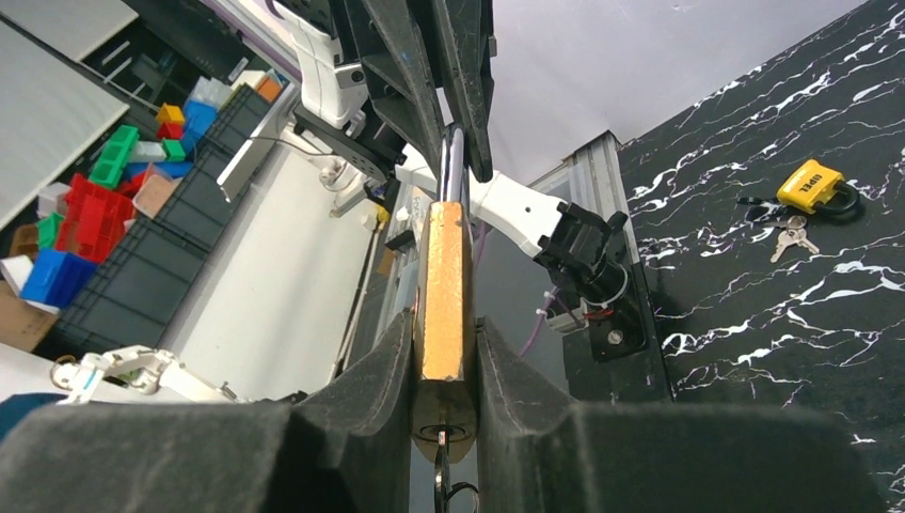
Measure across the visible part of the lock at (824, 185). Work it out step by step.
Real size ≈ 4.6 cm
Edge pixels: (810, 213), (832, 170)
Size in the image = √((832 - 810)² + (213 - 170)²) = 48 px
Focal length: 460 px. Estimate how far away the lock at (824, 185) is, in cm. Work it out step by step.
Depth = focal length × real size / size in the image = 460 × 4.6 / 48 = 44.1 cm
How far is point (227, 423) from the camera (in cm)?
3.3
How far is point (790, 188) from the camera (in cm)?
47.8
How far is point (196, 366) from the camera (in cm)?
202.6
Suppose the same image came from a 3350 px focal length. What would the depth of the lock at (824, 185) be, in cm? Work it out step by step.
Depth = focal length × real size / size in the image = 3350 × 4.6 / 48 = 321.0 cm
